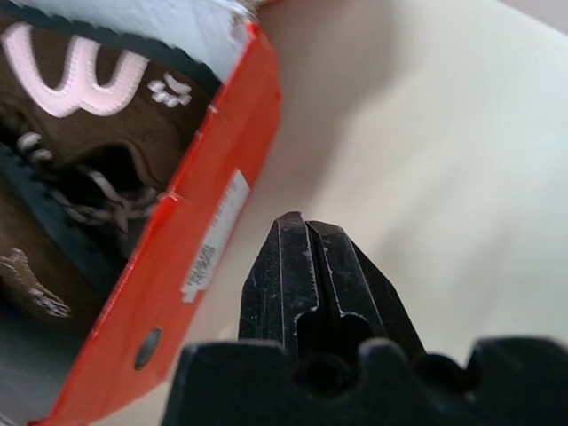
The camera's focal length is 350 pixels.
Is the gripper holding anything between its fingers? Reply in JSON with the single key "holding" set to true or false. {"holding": false}
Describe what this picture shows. A black gripper points over a pale surface, next to an open red box that holds brown shoes with pink and white decoration.
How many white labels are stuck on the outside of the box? One
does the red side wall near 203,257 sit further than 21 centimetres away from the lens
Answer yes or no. no
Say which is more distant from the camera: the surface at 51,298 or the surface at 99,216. the surface at 99,216
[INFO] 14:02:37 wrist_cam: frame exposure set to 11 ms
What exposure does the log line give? 11 ms
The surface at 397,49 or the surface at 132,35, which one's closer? the surface at 132,35
